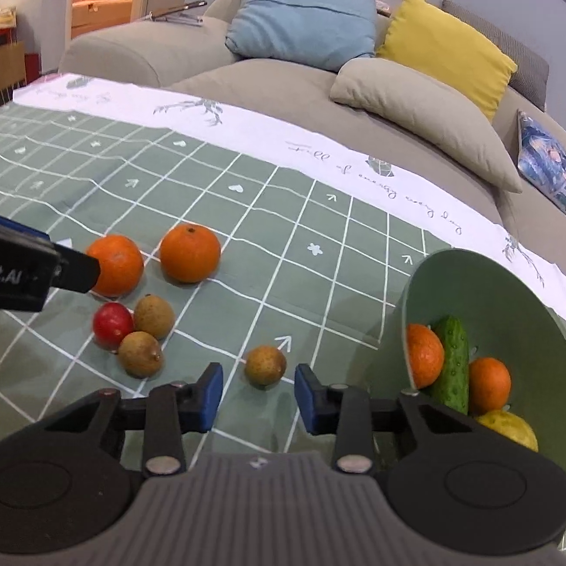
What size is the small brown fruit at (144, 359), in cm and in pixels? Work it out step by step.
True size ≈ 2.7 cm
Opposite edges: (127, 335), (154, 374)
Apparent size = √((154 − 127)² + (374 − 335)²) = 47 px
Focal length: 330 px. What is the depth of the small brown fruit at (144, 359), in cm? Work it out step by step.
Depth = focal length × true size / apparent size = 330 × 2.7 / 47 = 19.0 cm
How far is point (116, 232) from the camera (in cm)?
25.2
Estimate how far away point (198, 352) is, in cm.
20.5
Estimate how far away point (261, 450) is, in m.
0.176
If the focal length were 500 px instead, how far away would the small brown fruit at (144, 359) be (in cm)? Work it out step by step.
Depth = focal length × true size / apparent size = 500 × 2.7 / 47 = 28.7 cm
